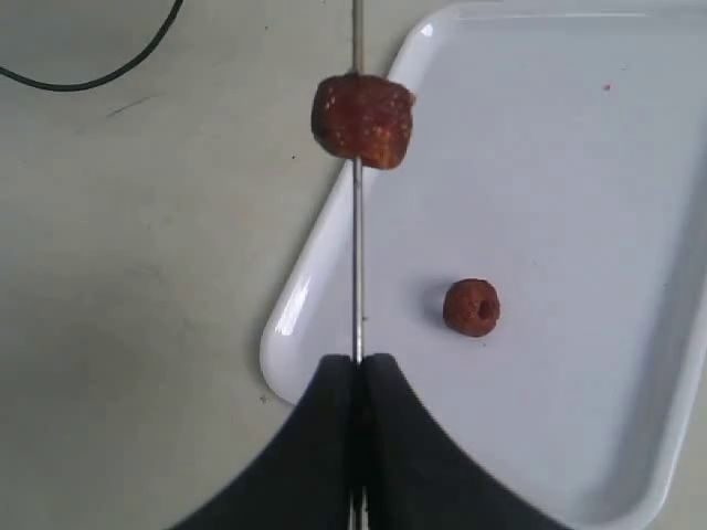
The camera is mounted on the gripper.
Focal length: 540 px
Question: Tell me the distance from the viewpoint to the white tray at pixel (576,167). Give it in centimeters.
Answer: 26.8cm

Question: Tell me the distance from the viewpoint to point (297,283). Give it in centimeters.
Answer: 30.2cm

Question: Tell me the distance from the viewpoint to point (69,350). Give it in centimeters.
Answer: 36.8cm

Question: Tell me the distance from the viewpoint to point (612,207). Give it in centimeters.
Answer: 25.2cm

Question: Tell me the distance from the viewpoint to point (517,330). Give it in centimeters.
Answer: 24.6cm

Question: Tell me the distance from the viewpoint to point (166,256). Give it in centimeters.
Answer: 36.8cm

